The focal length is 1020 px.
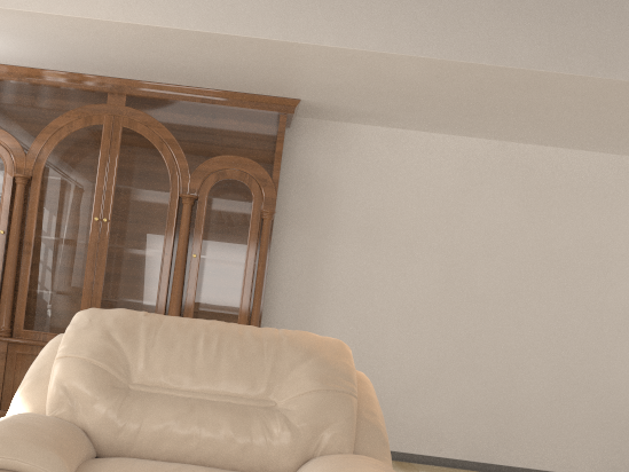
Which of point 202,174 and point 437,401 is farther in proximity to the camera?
point 437,401

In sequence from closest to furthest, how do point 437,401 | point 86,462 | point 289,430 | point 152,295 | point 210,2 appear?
point 86,462 → point 289,430 → point 210,2 → point 152,295 → point 437,401

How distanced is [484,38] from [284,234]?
7.73 ft

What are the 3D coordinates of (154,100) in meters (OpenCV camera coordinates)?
(-1.04, -0.88, 6.58)

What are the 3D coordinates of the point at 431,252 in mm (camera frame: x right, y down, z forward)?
(808, 120, 7216)

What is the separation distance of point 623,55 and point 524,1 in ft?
1.85

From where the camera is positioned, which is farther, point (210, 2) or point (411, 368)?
point (411, 368)

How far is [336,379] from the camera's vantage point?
322 cm

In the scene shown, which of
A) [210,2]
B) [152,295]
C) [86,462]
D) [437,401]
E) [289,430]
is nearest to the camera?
[86,462]

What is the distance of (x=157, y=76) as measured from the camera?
635 centimetres

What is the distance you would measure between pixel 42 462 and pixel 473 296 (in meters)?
5.01

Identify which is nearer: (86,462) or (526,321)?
(86,462)

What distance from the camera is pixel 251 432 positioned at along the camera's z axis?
3075mm

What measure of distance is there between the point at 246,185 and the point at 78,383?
361cm

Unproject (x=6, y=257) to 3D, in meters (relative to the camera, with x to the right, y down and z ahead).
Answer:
(-2.02, 0.13, 6.51)

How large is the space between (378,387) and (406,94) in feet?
7.00

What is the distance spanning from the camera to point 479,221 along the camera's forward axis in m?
7.25

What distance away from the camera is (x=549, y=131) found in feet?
22.3

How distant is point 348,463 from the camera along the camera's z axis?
111 inches

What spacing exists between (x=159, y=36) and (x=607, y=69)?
2276 mm

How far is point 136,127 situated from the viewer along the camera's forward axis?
21.5ft

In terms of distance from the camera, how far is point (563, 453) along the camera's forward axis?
720 centimetres

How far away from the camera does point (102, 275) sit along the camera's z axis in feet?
21.3
